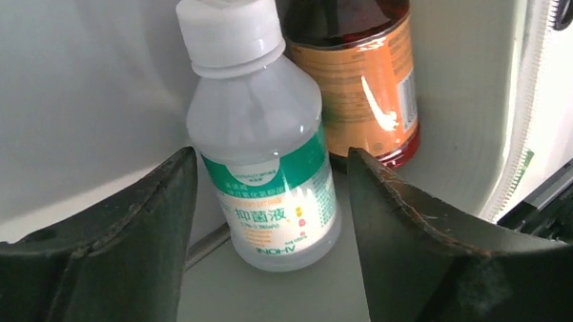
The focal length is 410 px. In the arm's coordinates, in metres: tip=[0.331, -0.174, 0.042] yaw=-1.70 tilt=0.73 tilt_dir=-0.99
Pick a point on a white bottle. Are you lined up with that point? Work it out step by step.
White bottle: at (255, 105)
Spot straight below the gripper: (272, 155)
Gap right in the image ≈ -0.015 m
Gap up in the image ≈ 0.028 m
Image right, in the arm's axes = (cos(yaw), sin(yaw)) = (cos(-1.70), sin(-1.70)) = (-0.129, -0.992)
Image up, in the arm's axes = (-sin(yaw), cos(yaw)) = (0.992, -0.129)
Move = gap right * image right + gap up * image up = -0.015 * (-0.129, -0.992) + 0.028 * (0.992, -0.129) = (0.030, 0.011) m
New position = tip + move = (0.331, -0.174) + (0.030, 0.011) = (0.361, -0.163) m
Distance to move = sqrt(0.030^2 + 0.011^2) = 0.032 m
Lined up (within 0.02 m)? 0.032 >= 0.02, so no
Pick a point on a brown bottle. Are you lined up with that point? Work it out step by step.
Brown bottle: at (346, 24)
Spot straight below the gripper: (272, 155)
Gap right in the image ≈ 0.020 m
Gap up in the image ≈ 0.048 m
Image right, in the arm's axes = (cos(yaw), sin(yaw)) = (cos(-1.70), sin(-1.70)) = (-0.129, -0.992)
Image up, in the arm's axes = (-sin(yaw), cos(yaw)) = (0.992, -0.129)
Move = gap right * image right + gap up * image up = 0.020 * (-0.129, -0.992) + 0.048 * (0.992, -0.129) = (0.045, -0.026) m
New position = tip + move = (0.331, -0.174) + (0.045, -0.026) = (0.376, -0.200) m
Distance to move = sqrt(0.045^2 + (-0.026)^2) = 0.052 m
Lined up (within 0.02 m)? 0.052 >= 0.02, so no
